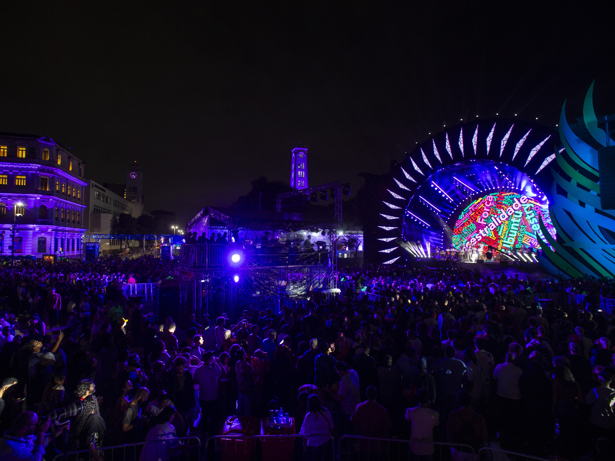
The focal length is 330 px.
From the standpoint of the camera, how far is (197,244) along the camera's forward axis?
11.8 m

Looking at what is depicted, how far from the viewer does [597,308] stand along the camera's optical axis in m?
11.5

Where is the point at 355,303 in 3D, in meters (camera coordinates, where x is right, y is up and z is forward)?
(1.53, -2.35, 10.77)

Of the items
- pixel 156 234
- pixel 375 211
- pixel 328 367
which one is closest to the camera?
pixel 328 367

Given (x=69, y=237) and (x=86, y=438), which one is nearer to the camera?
(x=86, y=438)

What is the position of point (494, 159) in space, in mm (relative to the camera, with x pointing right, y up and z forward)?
(13219, 5022, 24227)

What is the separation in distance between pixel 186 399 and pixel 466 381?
14.4 ft

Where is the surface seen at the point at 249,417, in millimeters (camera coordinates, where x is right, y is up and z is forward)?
(-712, -2293, 4063)

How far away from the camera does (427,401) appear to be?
400 cm

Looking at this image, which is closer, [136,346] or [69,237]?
[136,346]

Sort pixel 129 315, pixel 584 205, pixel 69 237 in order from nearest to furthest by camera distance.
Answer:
pixel 129 315 < pixel 584 205 < pixel 69 237

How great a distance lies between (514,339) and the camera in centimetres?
752

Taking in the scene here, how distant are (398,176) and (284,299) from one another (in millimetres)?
20336

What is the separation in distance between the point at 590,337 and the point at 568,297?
7.11 metres

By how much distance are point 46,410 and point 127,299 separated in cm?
873

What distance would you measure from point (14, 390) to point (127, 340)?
2.77 metres

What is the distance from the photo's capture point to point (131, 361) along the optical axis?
4.86m

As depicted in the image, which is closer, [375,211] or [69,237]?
[375,211]

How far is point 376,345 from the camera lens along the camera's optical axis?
19.6 ft

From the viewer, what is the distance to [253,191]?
58.5 metres

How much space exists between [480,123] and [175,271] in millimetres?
23528

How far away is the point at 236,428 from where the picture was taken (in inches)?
163

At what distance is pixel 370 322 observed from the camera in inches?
333
